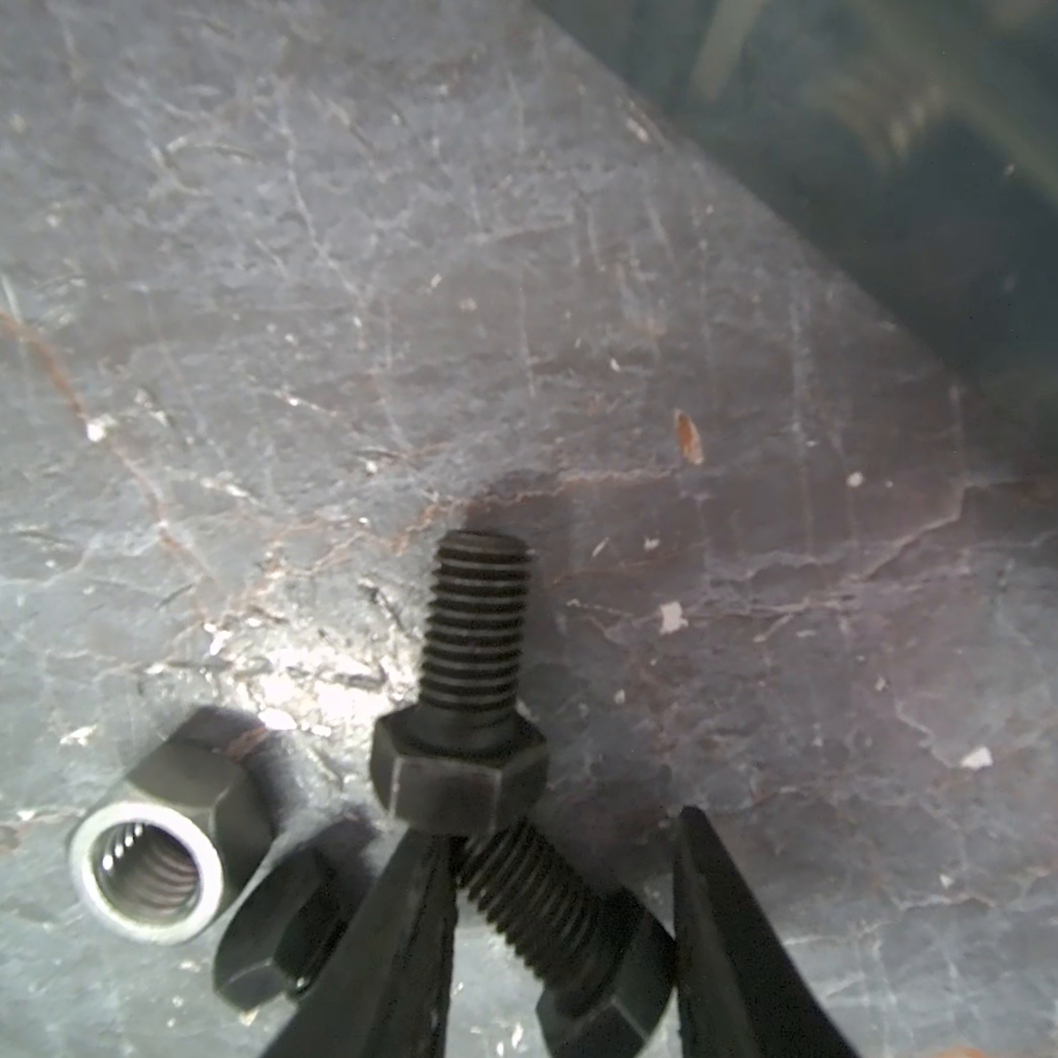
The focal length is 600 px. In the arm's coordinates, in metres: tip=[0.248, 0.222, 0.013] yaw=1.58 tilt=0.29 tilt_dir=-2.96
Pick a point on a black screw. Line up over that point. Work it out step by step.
Black screw: pixel (539, 906)
Where the gripper would land: (559, 853)
Offset right in the image ≈ -0.002 m
Offset up in the image ≈ 0.002 m
Image right, in the arm's axes = (cos(yaw), sin(yaw)) = (cos(1.58), sin(1.58)) = (-0.009, 1.000)
Image up, in the arm's axes = (-sin(yaw), cos(yaw)) = (-1.000, -0.009)
Move = offset right · image right + offset up · image up = -0.002 · (-0.009, 1.000) + 0.002 · (-1.000, -0.009) = (-0.002, -0.002) m
Goal = tip + move = (0.248, 0.222) + (-0.002, -0.002) = (0.246, 0.220) m
Length of the move = √((-0.002)² + (-0.002)²) = 0.003 m
Lined up before the move (within 0.02 m)? 0.003 < 0.02, so yes
